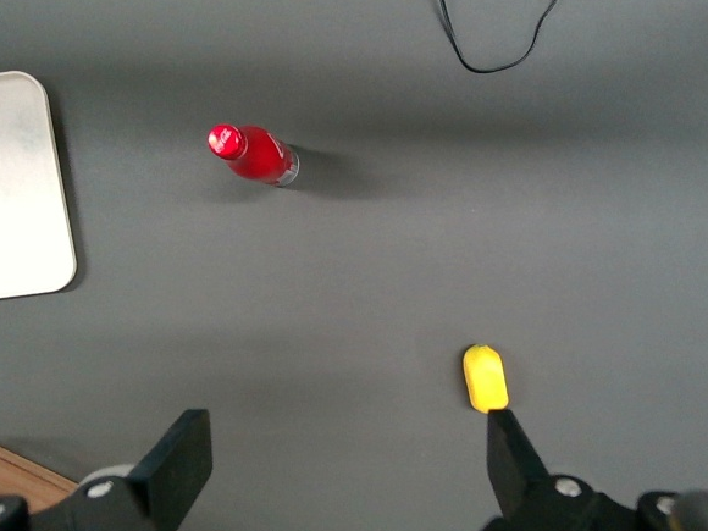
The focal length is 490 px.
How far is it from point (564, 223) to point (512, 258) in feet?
0.25

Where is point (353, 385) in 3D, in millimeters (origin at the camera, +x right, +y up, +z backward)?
(0, -155, -632)

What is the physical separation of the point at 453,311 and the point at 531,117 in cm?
25.8

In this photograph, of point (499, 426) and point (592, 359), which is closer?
point (499, 426)

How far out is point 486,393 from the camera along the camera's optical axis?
1.918ft

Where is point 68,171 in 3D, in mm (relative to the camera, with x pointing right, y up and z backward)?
(-351, 117, -615)

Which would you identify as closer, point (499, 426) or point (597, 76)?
point (499, 426)

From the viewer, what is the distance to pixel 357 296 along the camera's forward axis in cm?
61.7

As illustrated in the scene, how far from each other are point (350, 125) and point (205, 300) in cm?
28.7

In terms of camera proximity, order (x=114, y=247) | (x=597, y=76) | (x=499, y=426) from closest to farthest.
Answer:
(x=499, y=426) → (x=597, y=76) → (x=114, y=247)

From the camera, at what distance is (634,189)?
1.918ft

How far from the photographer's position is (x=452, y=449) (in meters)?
0.64

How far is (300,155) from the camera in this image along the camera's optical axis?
23.61 inches

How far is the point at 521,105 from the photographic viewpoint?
57.7cm

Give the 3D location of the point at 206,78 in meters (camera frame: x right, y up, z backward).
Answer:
(-0.178, 0.228, -0.594)

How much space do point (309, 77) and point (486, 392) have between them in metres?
0.44

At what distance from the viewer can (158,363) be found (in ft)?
2.11

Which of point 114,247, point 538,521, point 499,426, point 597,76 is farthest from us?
point 114,247

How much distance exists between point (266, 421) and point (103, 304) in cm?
25.7

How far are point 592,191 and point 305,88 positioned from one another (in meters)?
0.37

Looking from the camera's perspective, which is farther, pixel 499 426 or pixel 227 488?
pixel 227 488

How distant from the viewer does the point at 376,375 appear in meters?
0.63

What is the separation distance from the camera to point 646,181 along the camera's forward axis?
0.58m
